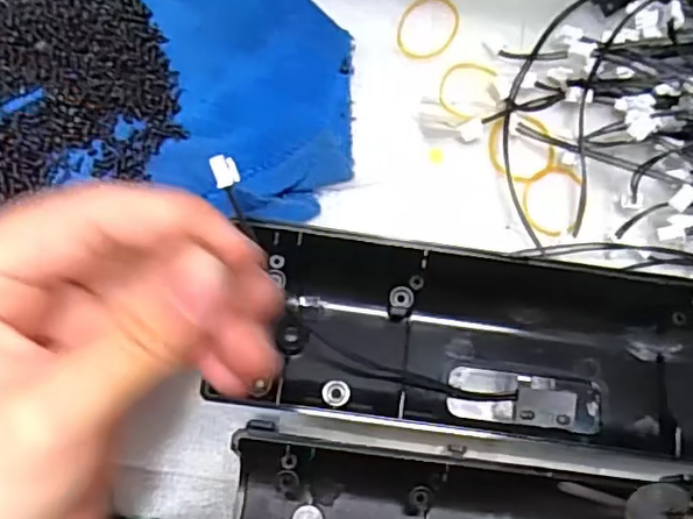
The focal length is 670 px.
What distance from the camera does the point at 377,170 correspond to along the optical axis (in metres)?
0.301

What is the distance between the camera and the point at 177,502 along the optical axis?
26.3cm

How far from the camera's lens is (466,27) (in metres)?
0.316

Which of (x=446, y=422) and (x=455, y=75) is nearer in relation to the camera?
(x=446, y=422)

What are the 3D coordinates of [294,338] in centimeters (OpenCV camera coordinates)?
(-2.1, 3.2, 26.9)

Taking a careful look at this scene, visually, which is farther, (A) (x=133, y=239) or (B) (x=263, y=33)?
(B) (x=263, y=33)

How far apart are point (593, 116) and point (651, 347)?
0.347 feet

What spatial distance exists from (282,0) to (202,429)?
18.5 centimetres

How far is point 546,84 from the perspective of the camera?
304mm

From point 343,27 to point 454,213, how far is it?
95mm

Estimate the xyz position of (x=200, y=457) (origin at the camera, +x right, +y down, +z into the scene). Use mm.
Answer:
(-58, 80, 266)

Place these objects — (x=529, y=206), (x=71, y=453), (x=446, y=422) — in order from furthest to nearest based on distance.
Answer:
(x=529, y=206) → (x=446, y=422) → (x=71, y=453)

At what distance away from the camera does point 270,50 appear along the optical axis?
30.2 centimetres

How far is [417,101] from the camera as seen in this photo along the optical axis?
0.307m

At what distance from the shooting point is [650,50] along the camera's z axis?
11.84 inches

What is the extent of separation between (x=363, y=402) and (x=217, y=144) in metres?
0.126

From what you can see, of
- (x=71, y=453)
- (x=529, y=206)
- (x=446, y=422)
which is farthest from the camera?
(x=529, y=206)

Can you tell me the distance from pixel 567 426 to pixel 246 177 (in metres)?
0.165

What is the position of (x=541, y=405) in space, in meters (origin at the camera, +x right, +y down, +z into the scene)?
(0.078, 0.058, 0.262)

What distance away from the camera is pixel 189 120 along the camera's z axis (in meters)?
0.299

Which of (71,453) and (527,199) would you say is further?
(527,199)

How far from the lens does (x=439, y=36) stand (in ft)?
1.026

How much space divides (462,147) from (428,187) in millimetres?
24
